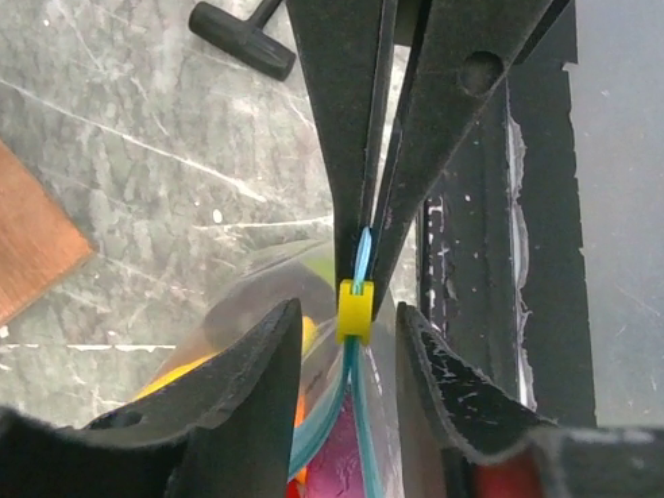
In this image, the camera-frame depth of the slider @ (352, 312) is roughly 13.7 cm.
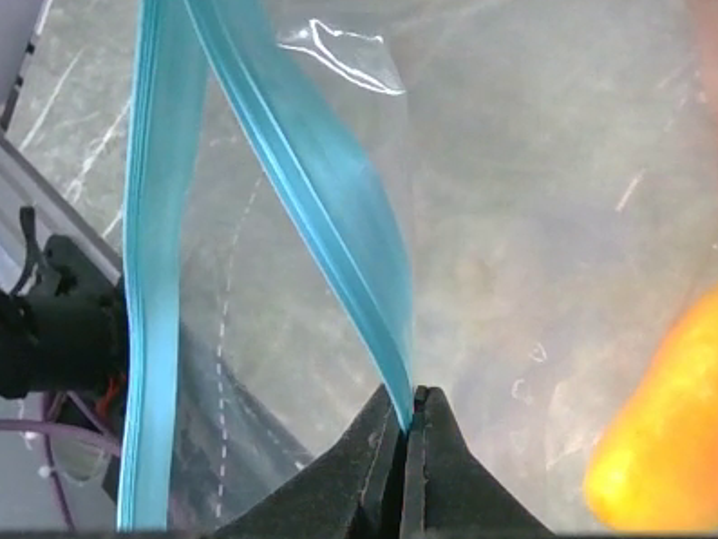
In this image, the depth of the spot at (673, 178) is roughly 31.5 cm.
